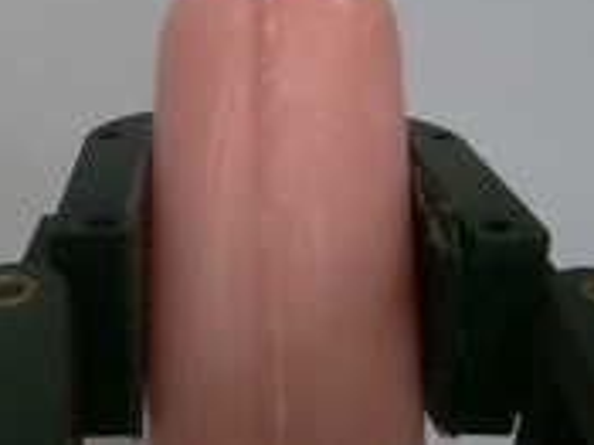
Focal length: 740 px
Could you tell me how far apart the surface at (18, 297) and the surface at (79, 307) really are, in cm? 0.7 cm.
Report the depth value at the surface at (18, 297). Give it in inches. 2.8 in.
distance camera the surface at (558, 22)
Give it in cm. 20.6 cm.
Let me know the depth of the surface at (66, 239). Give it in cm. 7.5 cm.
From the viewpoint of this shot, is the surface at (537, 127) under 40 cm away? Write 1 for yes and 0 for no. 1
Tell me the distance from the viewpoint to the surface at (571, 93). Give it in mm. 200 mm.
